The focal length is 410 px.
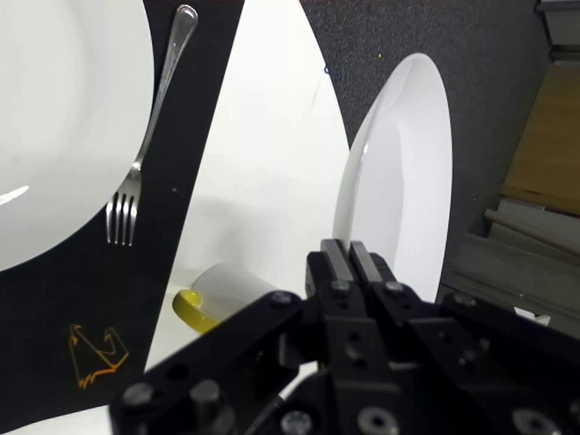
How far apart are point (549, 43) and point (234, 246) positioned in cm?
365.7

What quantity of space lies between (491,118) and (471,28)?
76.5 cm

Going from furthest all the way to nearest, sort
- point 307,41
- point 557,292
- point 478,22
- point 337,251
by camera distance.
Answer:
point 557,292, point 478,22, point 307,41, point 337,251

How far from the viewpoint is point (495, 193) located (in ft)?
11.05

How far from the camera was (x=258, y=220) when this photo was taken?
43.5cm

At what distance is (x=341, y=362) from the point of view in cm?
8.7

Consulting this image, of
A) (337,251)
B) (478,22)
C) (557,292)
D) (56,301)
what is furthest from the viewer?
(557,292)

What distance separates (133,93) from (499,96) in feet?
9.98

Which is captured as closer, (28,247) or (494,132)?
(28,247)

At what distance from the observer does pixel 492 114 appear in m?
2.83

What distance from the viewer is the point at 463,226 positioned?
121.21 inches

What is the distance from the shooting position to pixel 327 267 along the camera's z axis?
151 mm

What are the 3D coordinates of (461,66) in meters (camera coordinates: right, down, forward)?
(0.928, -0.820, 2.315)

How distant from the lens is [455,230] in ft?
9.86

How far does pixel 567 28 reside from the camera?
2980mm

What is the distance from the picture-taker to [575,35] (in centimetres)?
301.3

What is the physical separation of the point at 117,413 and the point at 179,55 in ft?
0.95

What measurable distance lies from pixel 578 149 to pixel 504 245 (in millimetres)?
887

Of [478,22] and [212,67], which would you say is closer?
[212,67]

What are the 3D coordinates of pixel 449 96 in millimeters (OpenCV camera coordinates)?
(869, -660, 2326)

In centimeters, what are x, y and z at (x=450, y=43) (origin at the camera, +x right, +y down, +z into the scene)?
(80.5, -88.2, 214.9)

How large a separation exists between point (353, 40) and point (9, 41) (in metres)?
1.51
